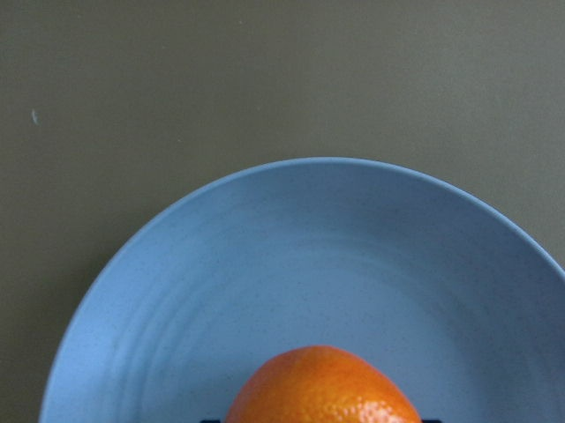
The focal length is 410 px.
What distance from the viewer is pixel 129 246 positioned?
17.0cm

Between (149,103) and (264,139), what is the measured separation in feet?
0.23

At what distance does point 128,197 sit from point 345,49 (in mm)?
141

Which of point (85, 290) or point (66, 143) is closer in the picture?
point (85, 290)

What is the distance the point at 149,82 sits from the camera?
0.751ft

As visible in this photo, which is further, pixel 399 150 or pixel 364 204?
pixel 399 150

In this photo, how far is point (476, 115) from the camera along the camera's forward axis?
0.682 feet

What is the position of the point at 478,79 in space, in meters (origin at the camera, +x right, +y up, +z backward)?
(0.102, 0.068, -0.212)

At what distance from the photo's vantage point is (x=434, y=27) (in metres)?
0.22

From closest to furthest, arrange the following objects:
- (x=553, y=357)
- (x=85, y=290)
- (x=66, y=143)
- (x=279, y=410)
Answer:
(x=279, y=410) < (x=553, y=357) < (x=85, y=290) < (x=66, y=143)

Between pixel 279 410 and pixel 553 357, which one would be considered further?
pixel 553 357

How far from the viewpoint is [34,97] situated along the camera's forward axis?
0.23 metres

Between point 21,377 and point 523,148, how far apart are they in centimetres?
27.0

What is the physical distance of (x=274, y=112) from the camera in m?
0.22

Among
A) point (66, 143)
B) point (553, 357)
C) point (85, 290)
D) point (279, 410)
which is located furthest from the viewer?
point (66, 143)

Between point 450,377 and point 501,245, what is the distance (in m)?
0.06

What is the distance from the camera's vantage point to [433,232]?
17.9cm

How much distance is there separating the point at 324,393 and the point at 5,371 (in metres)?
0.17

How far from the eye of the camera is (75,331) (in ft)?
0.54

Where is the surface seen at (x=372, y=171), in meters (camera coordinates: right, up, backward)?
(0.038, 0.017, -0.174)

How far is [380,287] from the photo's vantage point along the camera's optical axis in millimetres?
186

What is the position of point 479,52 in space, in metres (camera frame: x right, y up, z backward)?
(0.104, 0.084, -0.216)

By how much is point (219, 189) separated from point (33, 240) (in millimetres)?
112
